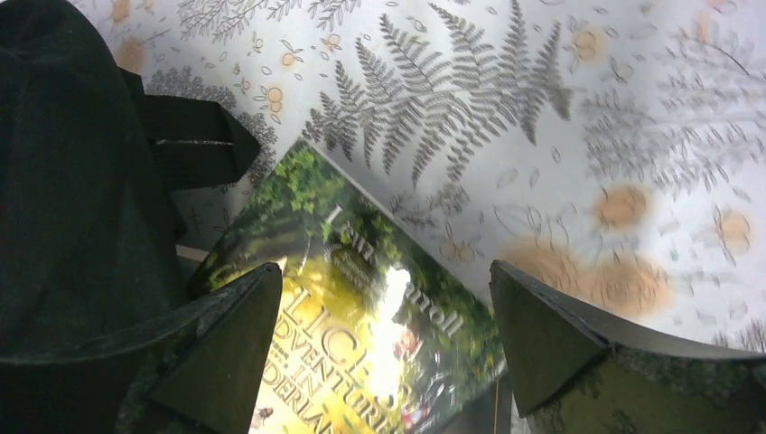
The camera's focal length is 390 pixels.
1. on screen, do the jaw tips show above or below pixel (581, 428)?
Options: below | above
above
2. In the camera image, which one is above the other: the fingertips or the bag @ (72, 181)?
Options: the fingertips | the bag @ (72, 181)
the bag @ (72, 181)
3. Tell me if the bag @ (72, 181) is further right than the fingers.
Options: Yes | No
No
